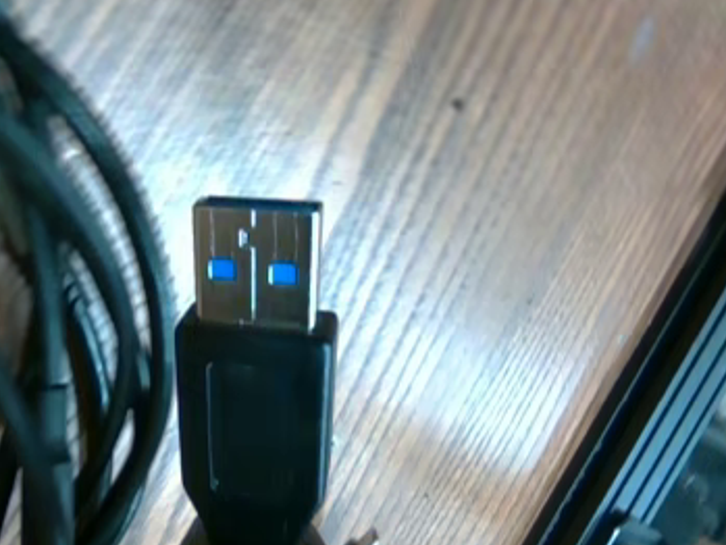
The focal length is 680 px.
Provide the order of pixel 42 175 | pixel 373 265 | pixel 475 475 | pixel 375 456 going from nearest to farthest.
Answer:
pixel 42 175
pixel 373 265
pixel 375 456
pixel 475 475

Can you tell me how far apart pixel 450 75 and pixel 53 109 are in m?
0.107

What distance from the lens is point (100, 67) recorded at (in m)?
0.124

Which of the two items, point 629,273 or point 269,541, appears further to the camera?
point 629,273

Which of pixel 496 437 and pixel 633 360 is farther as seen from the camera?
pixel 633 360

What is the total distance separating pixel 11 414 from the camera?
0.384ft

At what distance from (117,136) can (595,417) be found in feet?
0.814

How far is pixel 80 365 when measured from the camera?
0.428ft

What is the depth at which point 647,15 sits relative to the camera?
23.8 centimetres

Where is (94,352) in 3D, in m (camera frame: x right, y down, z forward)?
(-0.055, 0.016, 0.131)

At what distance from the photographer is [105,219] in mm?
130

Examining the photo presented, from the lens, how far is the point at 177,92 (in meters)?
0.136

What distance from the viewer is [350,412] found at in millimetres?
199

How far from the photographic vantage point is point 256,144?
152mm

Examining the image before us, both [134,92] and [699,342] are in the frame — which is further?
[699,342]

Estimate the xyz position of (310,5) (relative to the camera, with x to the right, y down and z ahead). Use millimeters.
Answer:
(-12, -58, 151)

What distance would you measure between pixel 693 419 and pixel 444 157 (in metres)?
0.208

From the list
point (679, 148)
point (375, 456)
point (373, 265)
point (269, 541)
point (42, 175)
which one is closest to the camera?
point (269, 541)

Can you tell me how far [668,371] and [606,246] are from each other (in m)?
0.073

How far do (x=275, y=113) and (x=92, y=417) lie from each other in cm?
7.8

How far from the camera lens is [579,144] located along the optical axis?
235 millimetres

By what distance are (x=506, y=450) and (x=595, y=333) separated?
0.060 meters

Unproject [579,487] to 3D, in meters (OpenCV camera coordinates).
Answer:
(0.092, 0.093, 0.302)
